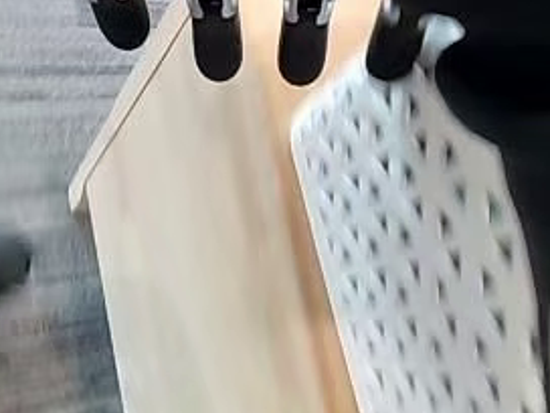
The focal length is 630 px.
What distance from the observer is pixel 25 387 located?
53.7 centimetres

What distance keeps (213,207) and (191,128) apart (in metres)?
0.043

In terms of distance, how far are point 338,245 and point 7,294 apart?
421 millimetres

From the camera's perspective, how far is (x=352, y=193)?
195 millimetres

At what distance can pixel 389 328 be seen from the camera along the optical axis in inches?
7.54

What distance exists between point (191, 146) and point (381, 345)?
0.516 feet

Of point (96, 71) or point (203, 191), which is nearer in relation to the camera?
point (203, 191)

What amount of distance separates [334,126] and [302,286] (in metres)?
0.067

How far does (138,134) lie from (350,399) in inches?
9.53

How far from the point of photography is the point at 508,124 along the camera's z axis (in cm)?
6.7

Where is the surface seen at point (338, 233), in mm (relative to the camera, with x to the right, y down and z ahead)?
(21, 9, 207)

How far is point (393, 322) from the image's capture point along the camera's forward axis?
190 millimetres

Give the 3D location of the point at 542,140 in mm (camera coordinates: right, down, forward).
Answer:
(28, -7, 65)

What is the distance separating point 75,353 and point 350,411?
15.48 inches

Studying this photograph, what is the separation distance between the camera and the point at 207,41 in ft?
0.546

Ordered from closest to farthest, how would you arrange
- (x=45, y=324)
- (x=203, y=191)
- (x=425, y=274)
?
(x=425, y=274), (x=203, y=191), (x=45, y=324)

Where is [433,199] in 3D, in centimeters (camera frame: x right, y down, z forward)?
(4.1, -0.2, 16.5)

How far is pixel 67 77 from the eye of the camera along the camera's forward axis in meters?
0.597

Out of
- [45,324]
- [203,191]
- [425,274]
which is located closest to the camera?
[425,274]

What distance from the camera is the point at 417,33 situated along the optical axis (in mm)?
147

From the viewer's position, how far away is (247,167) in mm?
253

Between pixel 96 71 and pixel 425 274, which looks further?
pixel 96 71
